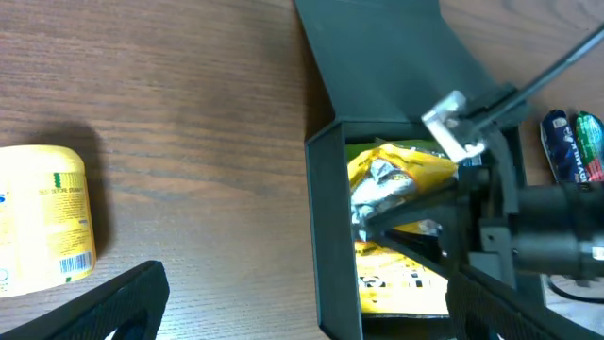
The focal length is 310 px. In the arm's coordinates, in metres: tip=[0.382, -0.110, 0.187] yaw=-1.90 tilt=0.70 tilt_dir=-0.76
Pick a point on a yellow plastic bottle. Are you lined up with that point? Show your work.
Yellow plastic bottle: pixel (47, 239)
Going straight down, the gripper lands at: (231, 242)
Offset right in the image ≈ -0.121 m
Offset up in the image ≈ 0.005 m
Image right, in the arm's axes = (cos(yaw), sin(yaw)) = (cos(-1.90), sin(-1.90)) = (-0.323, -0.946)
Image up, in the arm's axes = (-sin(yaw), cos(yaw)) = (0.946, -0.323)
Move = offset right · image right + offset up · image up = -0.121 · (-0.323, -0.946) + 0.005 · (0.946, -0.323) = (0.044, 0.113) m
New position = tip + move = (0.382, -0.110) + (0.044, 0.113) = (0.426, 0.003) m
Distance to move = √(0.044² + 0.113²) = 0.121 m
Lined up (within 0.02 m)? 0.121 ≥ 0.02, so no
